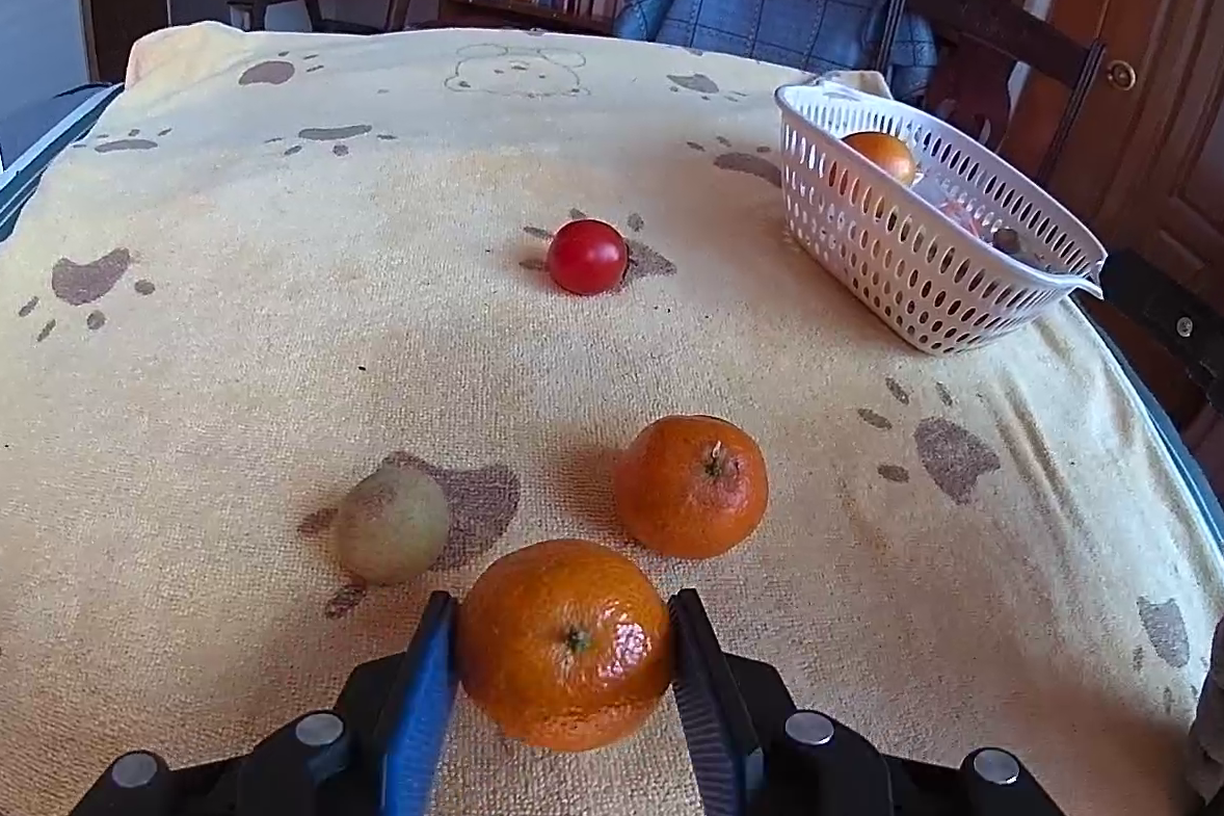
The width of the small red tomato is 1.3 inches.
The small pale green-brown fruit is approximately 1.2 inches in width.
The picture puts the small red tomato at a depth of 9.1 inches.
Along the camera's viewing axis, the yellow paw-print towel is 7.6 inches out.
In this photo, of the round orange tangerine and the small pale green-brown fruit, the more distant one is the small pale green-brown fruit.
